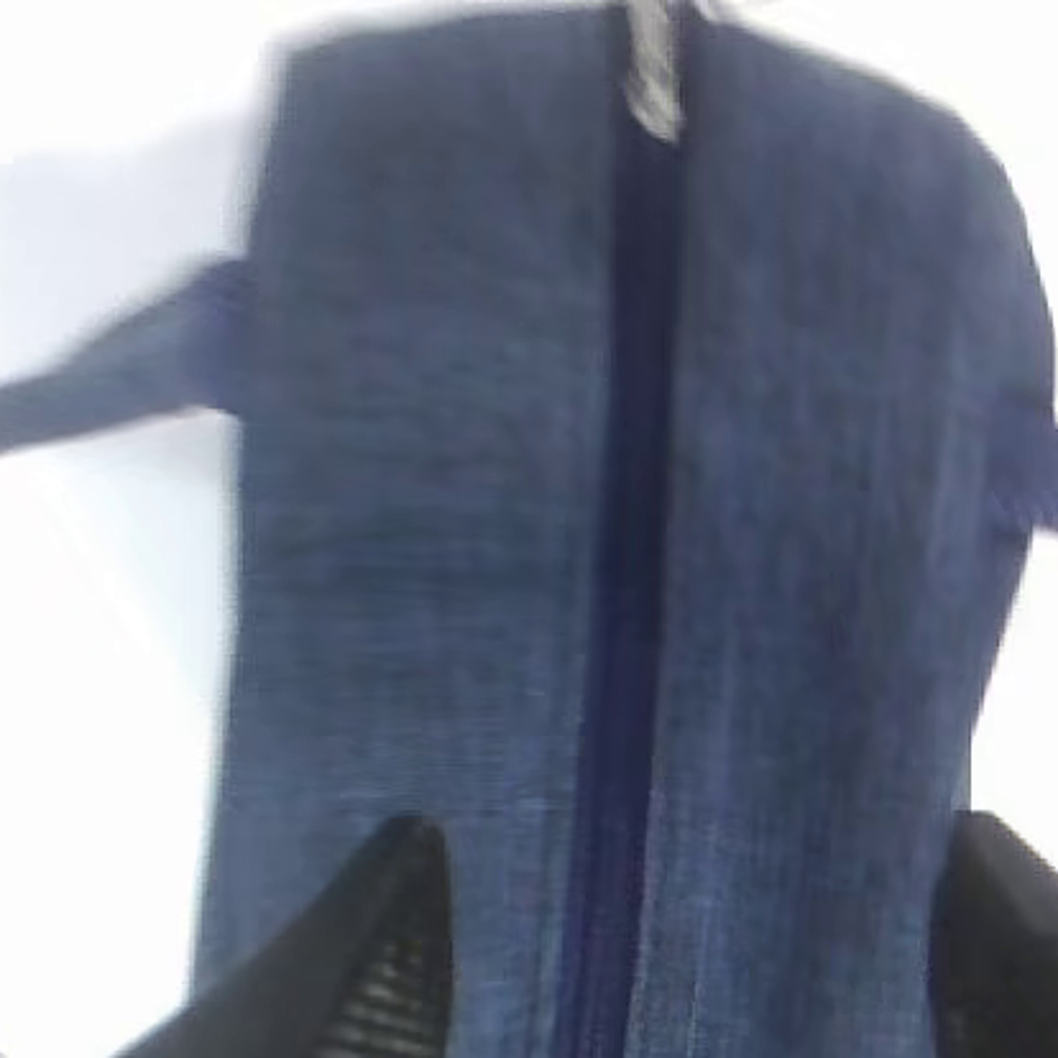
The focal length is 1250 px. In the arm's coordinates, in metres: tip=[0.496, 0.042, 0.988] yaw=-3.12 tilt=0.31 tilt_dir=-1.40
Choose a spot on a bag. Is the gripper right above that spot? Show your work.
Bag: at (849, 514)
Going straight down, the gripper lands at: (707, 793)
Gap right in the image ≈ 0.019 m
Gap up in the image ≈ 0.041 m
Image right, in the arm's axes = (cos(yaw), sin(yaw)) = (cos(-3.12), sin(-3.12)) = (-1.000, -0.022)
Image up, in the arm's axes = (-sin(yaw), cos(yaw)) = (0.022, -1.000)
Move = gap right × image right + gap up × image up = 0.019 × (-1.000, -0.022) + 0.041 × (0.022, -1.000) = (-0.018, -0.041) m
New position = tip + move = (0.496, 0.042) + (-0.018, -0.041) = (0.478, 0.001) m
Length of the move = √((-0.018)² + (-0.041)²) = 0.045 m
Lined up (within 0.02 m)? 0.045 ≥ 0.02, so no
